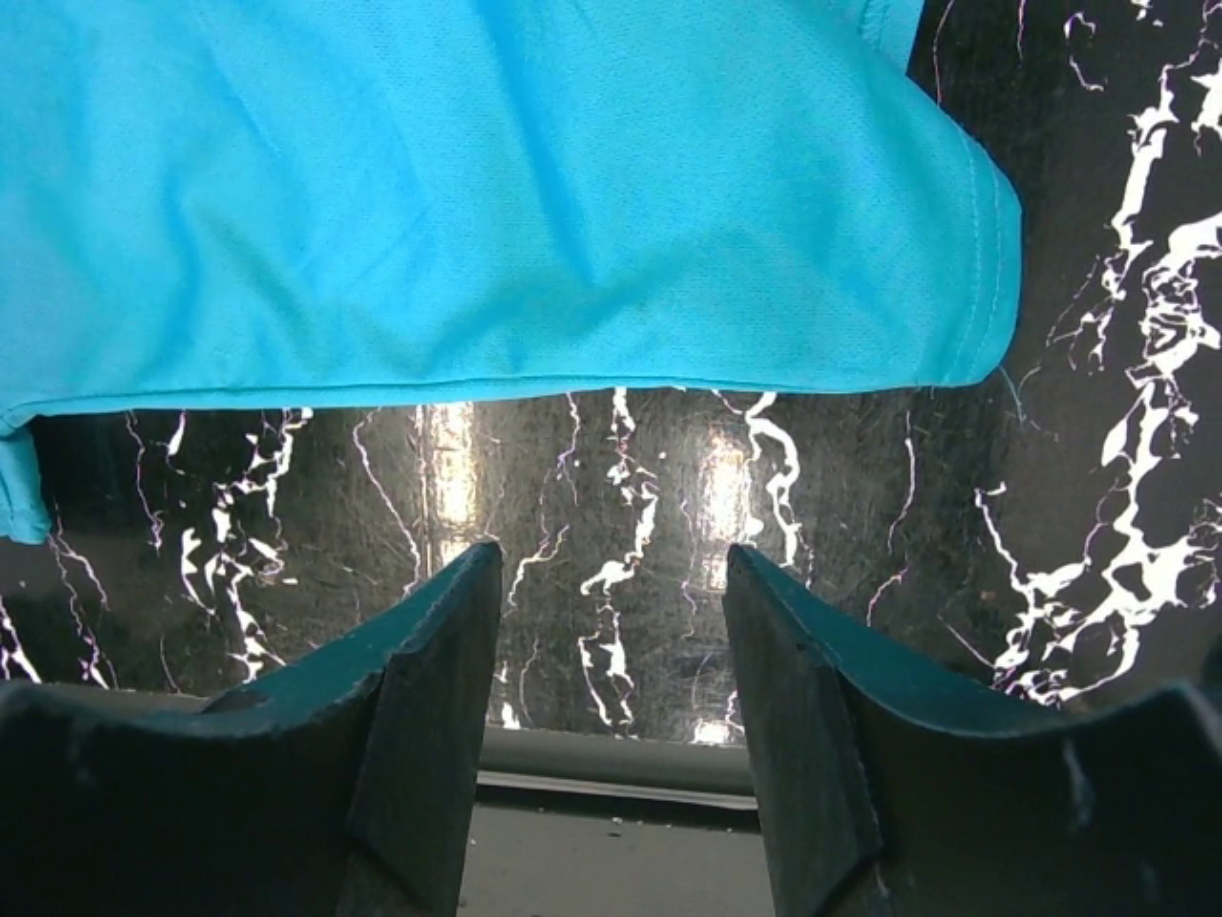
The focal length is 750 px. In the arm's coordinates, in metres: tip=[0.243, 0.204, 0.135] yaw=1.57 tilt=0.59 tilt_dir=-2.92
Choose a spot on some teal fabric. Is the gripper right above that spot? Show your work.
Teal fabric: at (291, 201)
Where the gripper would land: (664, 417)
Offset right in the image ≈ -0.127 m
Offset up in the image ≈ 0.075 m
Image right, in the arm's axes = (cos(yaw), sin(yaw)) = (cos(1.57), sin(1.57)) = (0.001, 1.000)
Image up, in the arm's axes = (-sin(yaw), cos(yaw)) = (-1.000, 0.001)
Move = offset right × image right + offset up × image up = -0.127 × (0.001, 1.000) + 0.075 × (-1.000, 0.001) = (-0.075, -0.127) m
Target = tip + move = (0.243, 0.204) + (-0.075, -0.127) = (0.168, 0.077) m
Length of the move = √((-0.075)² + (-0.127)²) = 0.147 m
Lined up (within 0.02 m)? 0.147 ≥ 0.02, so no
